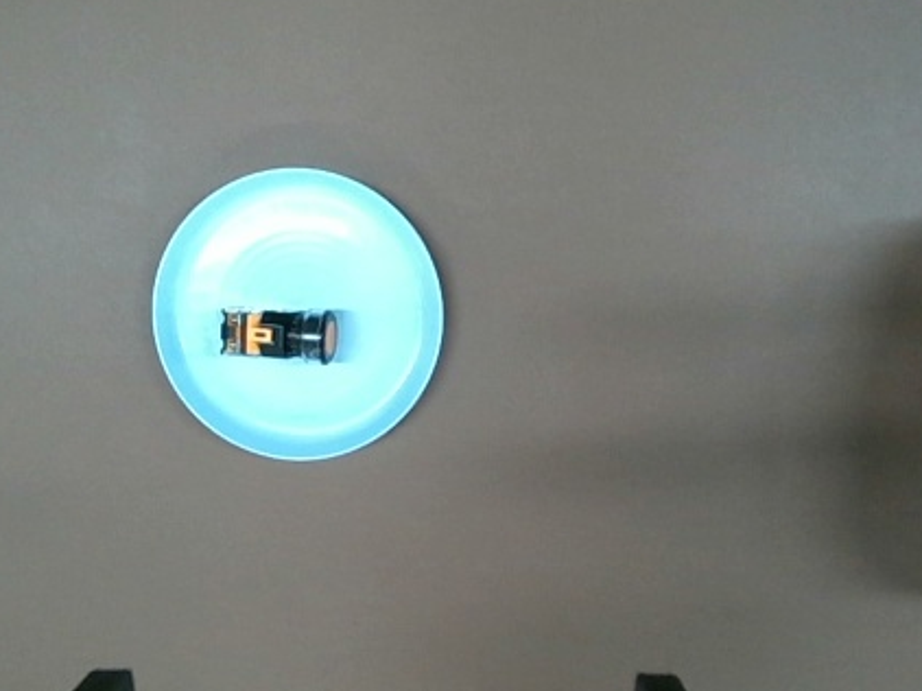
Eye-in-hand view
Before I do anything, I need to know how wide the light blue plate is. Just about 18.4 centimetres.
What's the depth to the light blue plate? Roughly 54.2 centimetres from the viewpoint.
